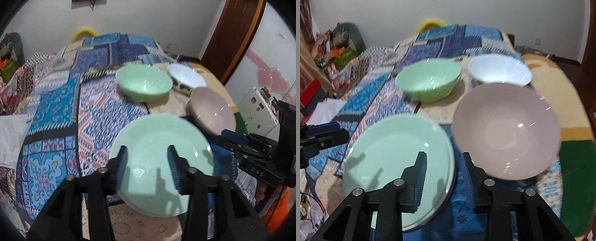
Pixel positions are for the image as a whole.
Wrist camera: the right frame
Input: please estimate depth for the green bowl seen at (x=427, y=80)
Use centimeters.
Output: 33.5 cm.
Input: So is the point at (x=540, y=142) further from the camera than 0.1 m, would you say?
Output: Yes.
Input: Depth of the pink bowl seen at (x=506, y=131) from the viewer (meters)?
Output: 0.214 m.
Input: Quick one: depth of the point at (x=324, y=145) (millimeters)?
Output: 108 mm.
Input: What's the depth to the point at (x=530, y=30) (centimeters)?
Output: 113.4 cm.
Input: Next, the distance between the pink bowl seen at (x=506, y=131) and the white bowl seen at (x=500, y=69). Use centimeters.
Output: 17.8 cm.
